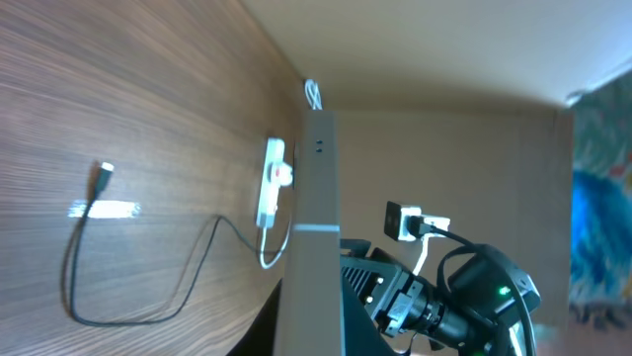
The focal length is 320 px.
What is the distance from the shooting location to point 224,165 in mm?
579

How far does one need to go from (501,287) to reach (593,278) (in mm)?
2555

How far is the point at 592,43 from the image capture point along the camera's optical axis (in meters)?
0.606

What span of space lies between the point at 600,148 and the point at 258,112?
253.9cm

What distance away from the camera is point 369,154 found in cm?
110.0

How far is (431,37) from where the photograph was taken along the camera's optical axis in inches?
25.12

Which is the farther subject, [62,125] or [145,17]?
[145,17]

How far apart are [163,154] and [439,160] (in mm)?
859

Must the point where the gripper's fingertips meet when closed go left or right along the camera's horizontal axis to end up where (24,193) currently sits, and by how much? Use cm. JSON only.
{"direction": "left", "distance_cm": 25.7}

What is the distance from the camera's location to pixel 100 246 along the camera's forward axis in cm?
35.4

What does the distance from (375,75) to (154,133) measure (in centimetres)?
60.1

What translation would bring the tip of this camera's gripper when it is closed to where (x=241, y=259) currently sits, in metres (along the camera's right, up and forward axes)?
(-0.158, -0.137, 0.580)

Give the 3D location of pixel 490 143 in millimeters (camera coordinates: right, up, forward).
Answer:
(548, 110, 1004)

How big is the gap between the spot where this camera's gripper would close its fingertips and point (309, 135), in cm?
5.1

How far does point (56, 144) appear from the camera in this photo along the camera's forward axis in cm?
30.0

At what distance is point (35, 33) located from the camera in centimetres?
27.6

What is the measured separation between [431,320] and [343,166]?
0.809 meters

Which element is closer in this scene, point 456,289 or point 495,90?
point 456,289

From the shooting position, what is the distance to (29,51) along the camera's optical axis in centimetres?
27.3

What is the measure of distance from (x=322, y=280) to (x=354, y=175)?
1.048 meters

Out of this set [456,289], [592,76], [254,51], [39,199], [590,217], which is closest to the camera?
[39,199]

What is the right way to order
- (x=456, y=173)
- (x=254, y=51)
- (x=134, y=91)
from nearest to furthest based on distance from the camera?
1. (x=134, y=91)
2. (x=254, y=51)
3. (x=456, y=173)

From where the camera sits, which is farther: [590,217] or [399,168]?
[590,217]

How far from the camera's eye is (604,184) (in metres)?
2.135

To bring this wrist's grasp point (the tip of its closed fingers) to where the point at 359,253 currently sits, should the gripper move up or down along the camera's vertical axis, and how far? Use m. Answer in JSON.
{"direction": "down", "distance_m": 0.053}

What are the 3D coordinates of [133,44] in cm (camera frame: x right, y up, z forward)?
(-21.4, 15.8, 37.1)

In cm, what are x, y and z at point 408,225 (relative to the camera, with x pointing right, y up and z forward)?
(9.9, -5.1, 34.7)
